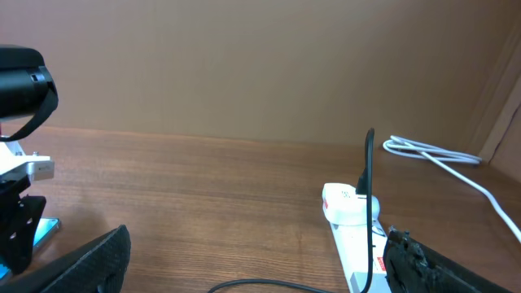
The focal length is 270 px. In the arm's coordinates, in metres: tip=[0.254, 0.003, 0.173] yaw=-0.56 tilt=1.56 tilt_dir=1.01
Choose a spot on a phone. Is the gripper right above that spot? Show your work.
Phone: pixel (47, 228)
Where the gripper would land: below the image
Gap right in the image: about -0.253 m
Gap up in the image: about 0.181 m
Image right, in the arm's axes = (cos(yaw), sin(yaw)) = (cos(-0.56), sin(-0.56)) = (0.847, -0.531)
Image up, in the arm's axes = (-sin(yaw), cos(yaw)) = (0.531, 0.847)
Move = gap right * image right + gap up * image up = -0.253 * (0.847, -0.531) + 0.181 * (0.531, 0.847) = (-0.118, 0.288) m
New position = tip + move = (0.254, 0.003) + (-0.118, 0.288) = (0.136, 0.291) m
Length of the move = sqrt((-0.118)^2 + 0.288^2) = 0.311 m
Lined up (within 0.02 m)? 0.311 >= 0.02, so no
